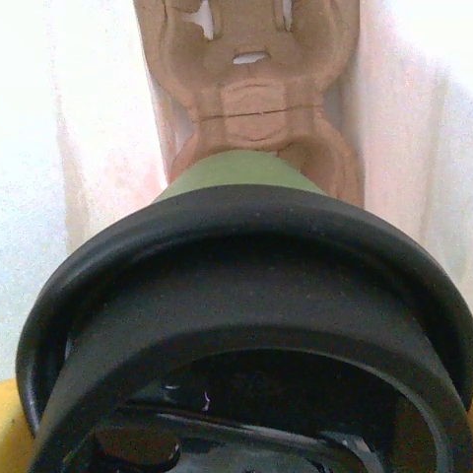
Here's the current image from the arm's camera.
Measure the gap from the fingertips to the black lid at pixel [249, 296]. Around 5.0 cm
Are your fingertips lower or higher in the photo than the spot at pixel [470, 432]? Higher
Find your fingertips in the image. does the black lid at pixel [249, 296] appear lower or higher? Higher
